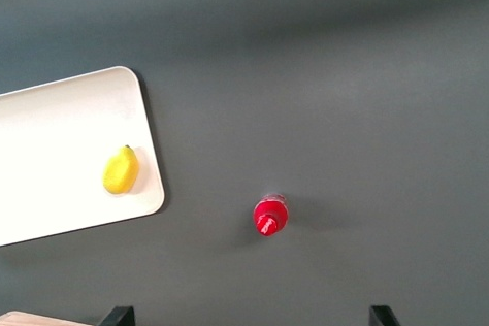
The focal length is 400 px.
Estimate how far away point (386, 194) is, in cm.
69.5
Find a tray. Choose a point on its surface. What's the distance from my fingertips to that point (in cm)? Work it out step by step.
Where the fingertips would meet: at (247, 313), depth ~ 15.5 cm
Tray: at (31, 150), depth ~ 70.8 cm
Forward = object depth - fingertip depth = 70.8 - 15.5 = 55.3 cm
Right of the fingertips ~ -42.4 cm
Down from the fingertips ~ -10.2 cm
Straight-line distance = sqrt(forward**2 + right**2 + down**2) = sqrt(55.3**2 + (-42.4)**2 + (-10.2)**2) = 70.4 cm
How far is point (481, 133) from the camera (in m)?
0.684
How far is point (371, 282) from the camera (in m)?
0.706
